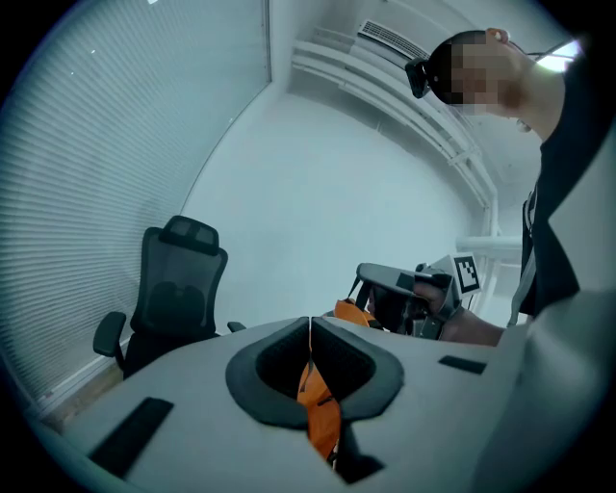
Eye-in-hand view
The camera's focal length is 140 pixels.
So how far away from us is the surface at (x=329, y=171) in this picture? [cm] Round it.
116 centimeters
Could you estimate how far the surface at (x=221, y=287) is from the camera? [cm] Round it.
91 centimeters
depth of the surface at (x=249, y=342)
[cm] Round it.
7 centimeters
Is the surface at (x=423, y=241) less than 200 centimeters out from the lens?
yes
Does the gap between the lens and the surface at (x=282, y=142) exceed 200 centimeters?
no
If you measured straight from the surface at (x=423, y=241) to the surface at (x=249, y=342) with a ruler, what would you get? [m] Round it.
1.83 meters
